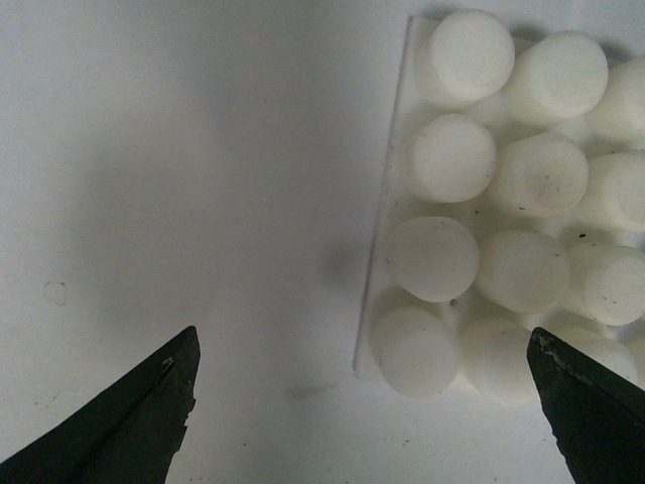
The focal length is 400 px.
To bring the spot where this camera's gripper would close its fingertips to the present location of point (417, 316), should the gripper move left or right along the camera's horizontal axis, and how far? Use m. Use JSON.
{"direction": "right", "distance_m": 0.024}

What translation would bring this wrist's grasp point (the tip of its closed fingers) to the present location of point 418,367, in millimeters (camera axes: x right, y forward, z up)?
(24, 31, -17)

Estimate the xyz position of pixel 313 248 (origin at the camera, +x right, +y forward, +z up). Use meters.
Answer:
(-0.003, 0.142, -0.001)

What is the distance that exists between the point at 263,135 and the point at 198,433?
10.8 centimetres

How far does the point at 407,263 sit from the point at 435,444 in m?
0.07

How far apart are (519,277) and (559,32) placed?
84 mm

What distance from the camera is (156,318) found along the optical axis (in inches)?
5.44

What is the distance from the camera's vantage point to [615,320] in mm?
139

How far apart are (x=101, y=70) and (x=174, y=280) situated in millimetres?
73

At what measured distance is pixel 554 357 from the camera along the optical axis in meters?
0.09

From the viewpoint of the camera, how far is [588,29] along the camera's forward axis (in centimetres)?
14.7

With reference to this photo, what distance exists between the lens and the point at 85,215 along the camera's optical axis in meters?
0.13

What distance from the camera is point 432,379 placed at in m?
0.13

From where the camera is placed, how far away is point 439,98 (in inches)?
5.46

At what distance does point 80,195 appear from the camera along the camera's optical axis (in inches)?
5.20

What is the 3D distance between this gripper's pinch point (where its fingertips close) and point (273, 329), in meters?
0.05

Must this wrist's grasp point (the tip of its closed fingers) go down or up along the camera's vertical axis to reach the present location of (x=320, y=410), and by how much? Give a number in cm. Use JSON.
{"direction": "down", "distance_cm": 3.8}

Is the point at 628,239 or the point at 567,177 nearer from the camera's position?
the point at 567,177

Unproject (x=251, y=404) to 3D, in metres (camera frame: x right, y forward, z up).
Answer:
(-0.026, 0.144, -0.057)

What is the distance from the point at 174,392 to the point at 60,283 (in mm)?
77

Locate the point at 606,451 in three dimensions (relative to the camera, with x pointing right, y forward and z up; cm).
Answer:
(5.4, 7.6, -3.9)

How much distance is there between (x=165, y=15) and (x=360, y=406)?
15.2 cm

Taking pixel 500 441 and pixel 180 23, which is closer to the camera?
pixel 180 23

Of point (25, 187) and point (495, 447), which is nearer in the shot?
point (25, 187)

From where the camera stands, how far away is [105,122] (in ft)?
0.43
